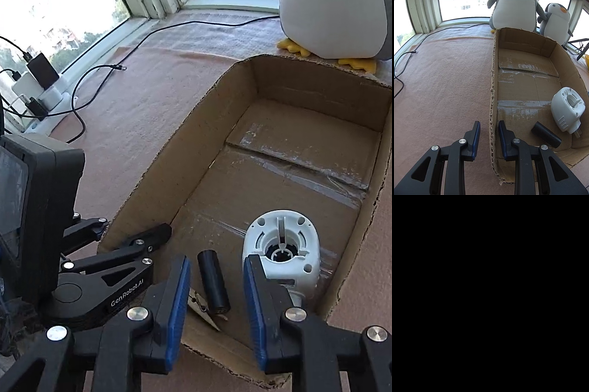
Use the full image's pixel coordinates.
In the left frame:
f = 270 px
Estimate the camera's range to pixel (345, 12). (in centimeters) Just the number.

23.7

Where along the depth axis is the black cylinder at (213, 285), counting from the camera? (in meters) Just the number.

0.205

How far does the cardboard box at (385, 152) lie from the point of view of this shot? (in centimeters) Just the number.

17.2

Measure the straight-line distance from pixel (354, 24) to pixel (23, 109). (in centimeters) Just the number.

55.6

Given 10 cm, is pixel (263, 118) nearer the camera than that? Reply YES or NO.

NO

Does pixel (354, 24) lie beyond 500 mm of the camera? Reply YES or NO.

NO

